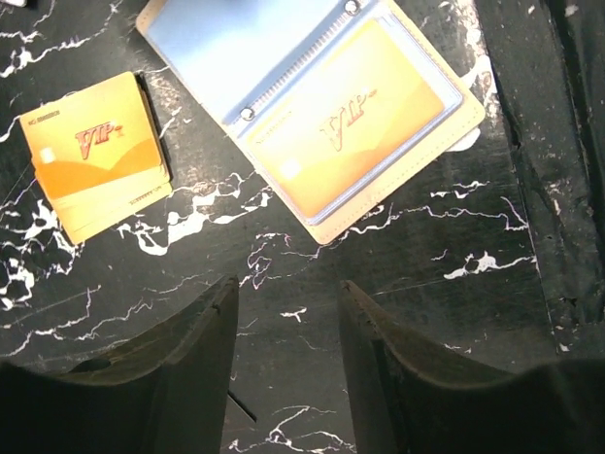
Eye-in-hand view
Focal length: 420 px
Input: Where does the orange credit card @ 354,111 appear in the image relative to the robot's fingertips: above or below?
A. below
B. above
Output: B.
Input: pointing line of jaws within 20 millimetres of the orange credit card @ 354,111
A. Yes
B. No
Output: B.
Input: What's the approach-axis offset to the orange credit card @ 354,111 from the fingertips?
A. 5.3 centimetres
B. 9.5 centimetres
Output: B.
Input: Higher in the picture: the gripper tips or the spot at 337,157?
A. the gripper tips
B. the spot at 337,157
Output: B.
